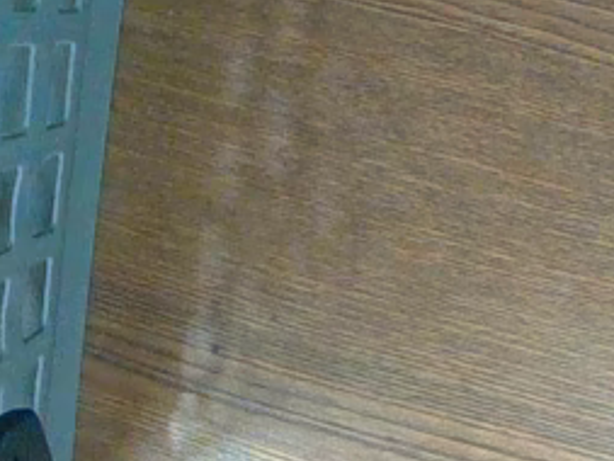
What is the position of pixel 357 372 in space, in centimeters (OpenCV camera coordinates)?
(2.1, 5.5, 31.1)

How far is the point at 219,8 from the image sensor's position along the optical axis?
300 millimetres

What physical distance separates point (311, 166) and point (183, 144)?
0.053 m

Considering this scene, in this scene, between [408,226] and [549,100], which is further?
[408,226]

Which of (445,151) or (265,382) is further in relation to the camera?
(265,382)

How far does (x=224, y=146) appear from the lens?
0.311 meters

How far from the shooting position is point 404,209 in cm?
29.0

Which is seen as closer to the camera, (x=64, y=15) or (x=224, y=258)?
(x=64, y=15)

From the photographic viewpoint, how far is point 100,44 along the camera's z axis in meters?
0.305

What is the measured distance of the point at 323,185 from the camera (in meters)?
0.299

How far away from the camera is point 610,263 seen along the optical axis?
266 millimetres

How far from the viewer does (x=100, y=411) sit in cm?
35.8

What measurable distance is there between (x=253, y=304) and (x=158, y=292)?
0.041 meters

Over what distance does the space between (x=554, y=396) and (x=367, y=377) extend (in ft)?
0.235

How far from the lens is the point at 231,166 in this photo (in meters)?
0.312

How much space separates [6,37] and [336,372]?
16.5cm

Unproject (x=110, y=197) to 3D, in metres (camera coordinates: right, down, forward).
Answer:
(-0.077, -0.014, 0.334)

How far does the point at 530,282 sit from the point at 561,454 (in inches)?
2.63

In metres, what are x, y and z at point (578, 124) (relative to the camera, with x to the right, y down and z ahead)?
(0.094, -0.036, 0.260)

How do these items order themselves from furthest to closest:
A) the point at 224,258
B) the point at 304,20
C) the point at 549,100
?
the point at 224,258 > the point at 304,20 > the point at 549,100

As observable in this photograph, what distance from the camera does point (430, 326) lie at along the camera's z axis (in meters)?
0.296

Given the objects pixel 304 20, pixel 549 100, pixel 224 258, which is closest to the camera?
pixel 549 100

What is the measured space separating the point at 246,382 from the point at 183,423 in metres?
0.035
